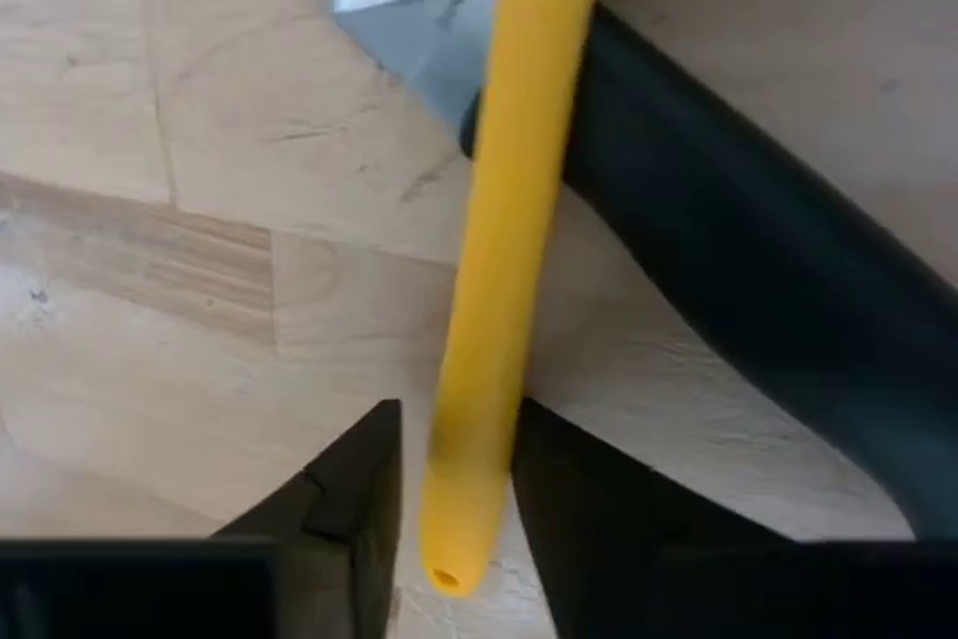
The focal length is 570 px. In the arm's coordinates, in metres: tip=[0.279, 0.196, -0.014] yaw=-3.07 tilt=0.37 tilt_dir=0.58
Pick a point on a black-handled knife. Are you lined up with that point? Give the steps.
Black-handled knife: at (818, 307)
Where the gripper would land: (453, 418)
Error right in the picture ≈ 0.044 m
Error up in the picture ≈ 0.041 m
Picture right, in the arm's axes = (cos(yaw), sin(yaw)) = (cos(-3.07), sin(-3.07)) = (-0.997, -0.072)
Picture up, in the arm's axes = (-sin(yaw), cos(yaw)) = (0.072, -0.997)
Move = error right · picture right + error up · picture up = 0.044 · (-0.997, -0.072) + 0.041 · (0.072, -0.997) = (-0.041, -0.044) m
Goal = tip + move = (0.279, 0.196) + (-0.041, -0.044) = (0.238, 0.152) m
Distance to move = √((-0.041)² + (-0.044)²) = 0.060 m
Lined up (within 0.02 m)? 0.060 ≥ 0.02, so no
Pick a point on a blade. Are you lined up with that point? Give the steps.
Blade: at (424, 36)
Where the gripper would land: (453, 418)
Error right in the picture ≈ -0.005 m
Error up in the picture ≈ 0.067 m
Picture right, in the arm's axes = (cos(yaw), sin(yaw)) = (cos(-3.07), sin(-3.07)) = (-0.997, -0.072)
Picture up, in the arm's axes = (-sin(yaw), cos(yaw)) = (0.072, -0.997)
Move = error right · picture right + error up · picture up = -0.005 · (-0.997, -0.072) + 0.067 · (0.072, -0.997) = (0.010, -0.066) m
Goal = tip + move = (0.279, 0.196) + (0.010, -0.066) = (0.289, 0.130) m
Distance to move = √(0.010² + (-0.066)²) = 0.067 m
Lined up (within 0.02 m)? 0.067 ≥ 0.02, so no
